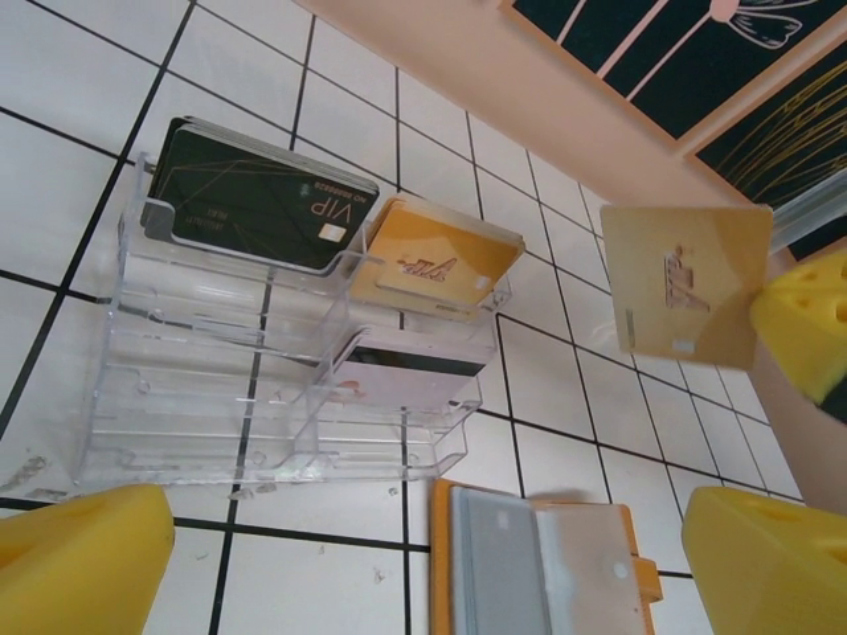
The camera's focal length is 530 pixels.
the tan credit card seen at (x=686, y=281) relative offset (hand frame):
9.5 centimeters right, 0.1 centimeters up, 10.8 centimeters forward
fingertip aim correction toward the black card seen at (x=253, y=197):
7.2 centimeters left, 2.2 centimeters up
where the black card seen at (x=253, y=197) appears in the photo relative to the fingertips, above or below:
above
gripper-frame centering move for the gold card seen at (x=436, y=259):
0.5 centimeters right, 2.1 centimeters down
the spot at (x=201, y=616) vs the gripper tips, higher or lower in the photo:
lower
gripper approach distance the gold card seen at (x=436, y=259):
19.1 centimeters
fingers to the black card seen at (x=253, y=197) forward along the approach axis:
14.8 centimeters
